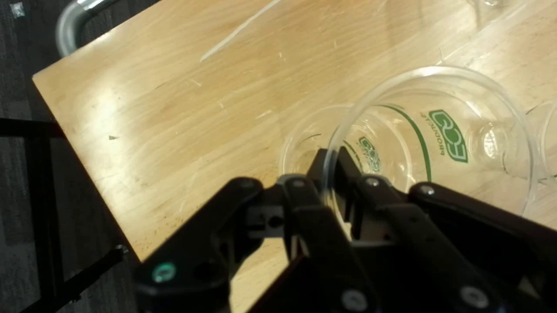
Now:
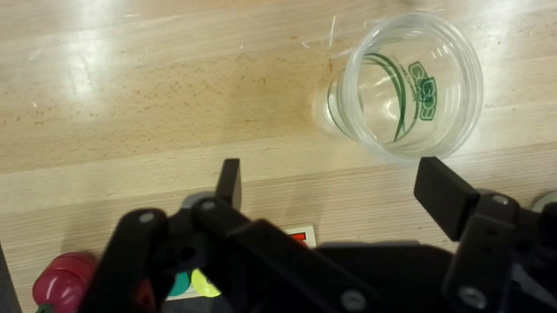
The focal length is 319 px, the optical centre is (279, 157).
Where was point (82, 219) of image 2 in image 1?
out of view
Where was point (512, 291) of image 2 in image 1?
on the gripper
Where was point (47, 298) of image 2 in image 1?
out of view
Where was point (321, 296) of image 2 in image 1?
on the gripper
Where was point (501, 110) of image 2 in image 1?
out of view
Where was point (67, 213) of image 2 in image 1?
out of view
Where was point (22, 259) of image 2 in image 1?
out of view
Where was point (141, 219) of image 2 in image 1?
on the gripper
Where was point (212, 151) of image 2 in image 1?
hidden
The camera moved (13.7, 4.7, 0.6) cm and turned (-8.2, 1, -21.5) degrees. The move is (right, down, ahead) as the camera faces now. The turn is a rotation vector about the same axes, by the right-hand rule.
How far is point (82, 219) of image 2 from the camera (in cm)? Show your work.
Match in image 1: out of view, so can't triangulate
Depth by eye ≈ 33.0 cm
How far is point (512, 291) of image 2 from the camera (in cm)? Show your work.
Match in image 1: it moves with the camera, so can't triangulate
Depth by eye ≈ 7.8 cm
